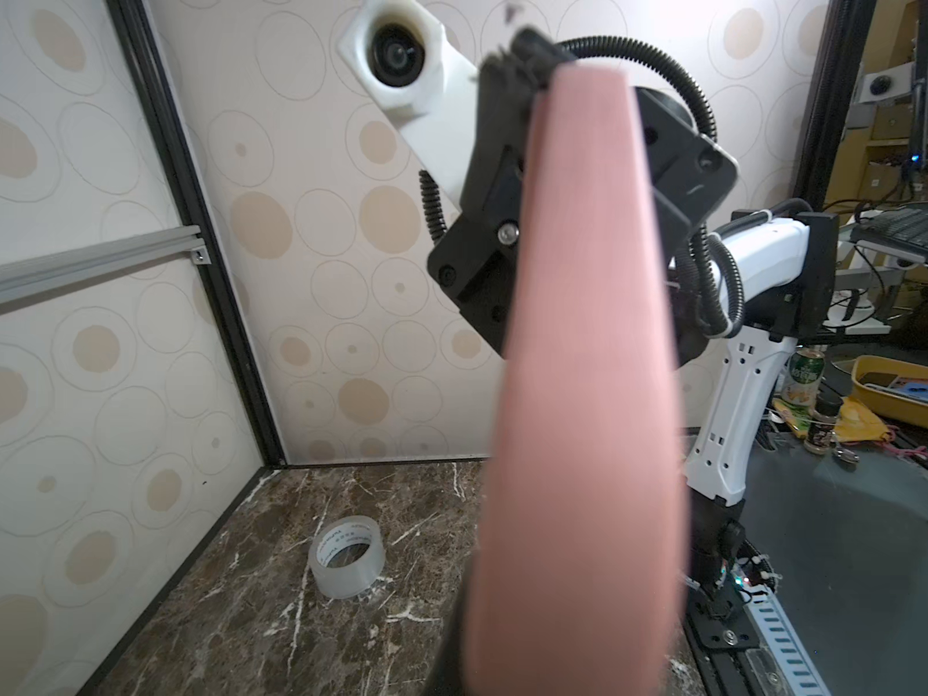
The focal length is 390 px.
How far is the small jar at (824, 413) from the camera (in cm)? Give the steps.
Real size ≈ 11.6 cm
Edge pixels: (815, 454), (829, 392)
Size in the image = sqrt((829 - 815)^2 + (454 - 392)^2) = 64 px
Depth = focal length * real size / size in the image = 390 * 11.6 / 64 = 70.7 cm
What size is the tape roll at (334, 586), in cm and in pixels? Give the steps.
Real size ≈ 10.5 cm
Edge pixels: (335, 521), (359, 593)
Size in the image = sqrt((359 - 335)^2 + (593 - 521)^2) = 76 px
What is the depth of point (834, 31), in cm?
55.7
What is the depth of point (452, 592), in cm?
53.8
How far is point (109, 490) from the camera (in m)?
0.521
